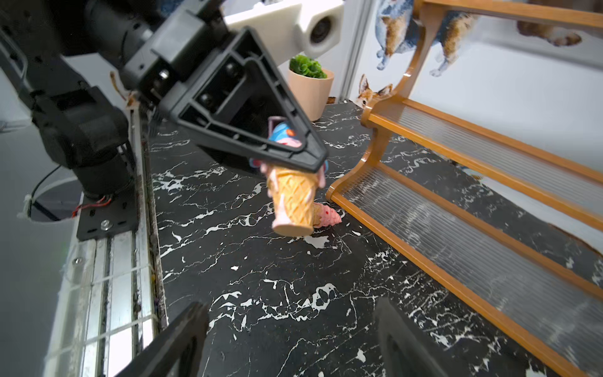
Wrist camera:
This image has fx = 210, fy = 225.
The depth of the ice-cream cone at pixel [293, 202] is 11.2 centimetres.
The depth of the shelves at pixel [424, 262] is 31.0 centimetres.
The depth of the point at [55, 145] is 24.7 centimetres.
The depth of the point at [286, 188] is 11.3 centimetres.
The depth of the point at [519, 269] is 34.2 centimetres.
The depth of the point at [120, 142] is 30.7 centimetres.
